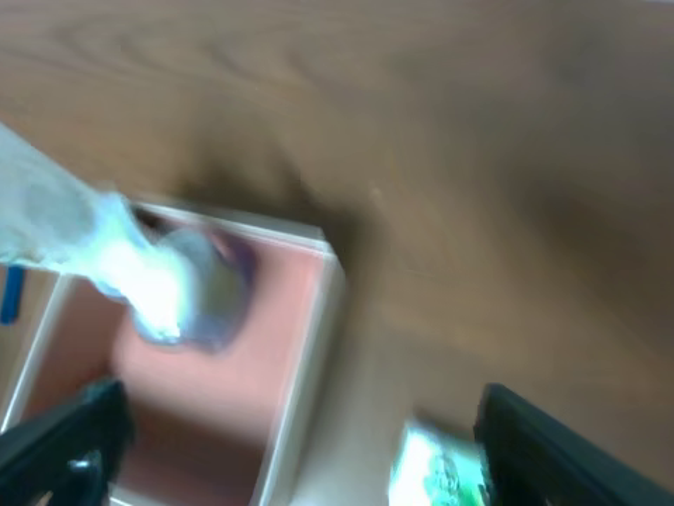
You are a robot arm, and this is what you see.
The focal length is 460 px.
lens-to-pixel (114,397) distance = 0.09 m.
additional distance pixel (160,58) beyond pixel (555,350) = 0.12 m.
measured depth of pixel (228,322) = 0.36 m.
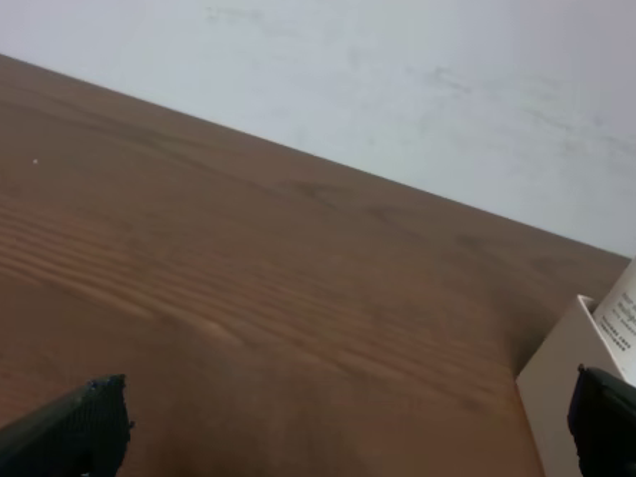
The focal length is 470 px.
lens-to-pixel (6,264) distance = 0.33 m.
additional distance pixel (487,268) beyond pixel (363,383) = 0.18 m.
measured depth of pixel (6,96) = 0.52 m.
